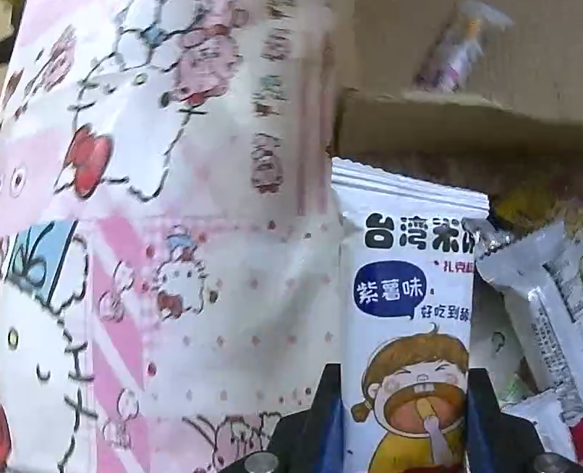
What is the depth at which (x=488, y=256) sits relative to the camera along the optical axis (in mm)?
155

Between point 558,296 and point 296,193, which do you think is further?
point 296,193

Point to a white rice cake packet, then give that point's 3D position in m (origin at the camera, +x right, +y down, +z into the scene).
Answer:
[408, 310], at (0.027, 0.017, 0.100)

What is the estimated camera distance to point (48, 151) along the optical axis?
22.0cm

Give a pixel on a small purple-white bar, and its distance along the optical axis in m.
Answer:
(459,42), 0.184 m

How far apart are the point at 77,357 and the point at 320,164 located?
0.465ft

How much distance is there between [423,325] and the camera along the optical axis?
0.099m

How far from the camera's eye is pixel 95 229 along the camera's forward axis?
0.639ft

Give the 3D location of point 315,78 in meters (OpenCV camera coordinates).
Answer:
(0.009, -0.078, 0.212)

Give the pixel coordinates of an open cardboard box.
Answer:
[546,136]

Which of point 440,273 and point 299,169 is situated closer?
point 440,273

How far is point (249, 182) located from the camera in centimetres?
19.7

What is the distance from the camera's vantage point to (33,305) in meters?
0.190

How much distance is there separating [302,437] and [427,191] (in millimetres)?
65

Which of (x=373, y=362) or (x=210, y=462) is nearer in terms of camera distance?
(x=373, y=362)

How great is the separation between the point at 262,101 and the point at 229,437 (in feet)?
0.497

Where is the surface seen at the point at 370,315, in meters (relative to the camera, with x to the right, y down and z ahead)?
(0.018, 0.018, 0.100)

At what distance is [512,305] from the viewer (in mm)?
152

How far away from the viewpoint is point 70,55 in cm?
23.7

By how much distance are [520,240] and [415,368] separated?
0.088 meters
